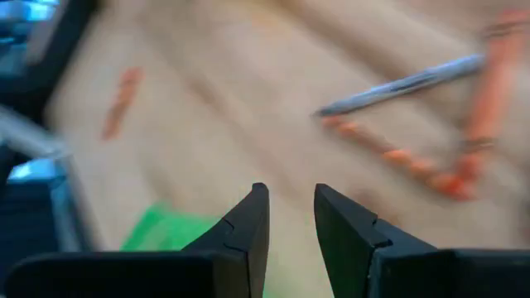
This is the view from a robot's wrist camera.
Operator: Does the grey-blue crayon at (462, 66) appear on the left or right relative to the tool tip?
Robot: right
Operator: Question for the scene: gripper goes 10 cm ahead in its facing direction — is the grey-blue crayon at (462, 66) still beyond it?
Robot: no
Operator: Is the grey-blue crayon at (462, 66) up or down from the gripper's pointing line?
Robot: up
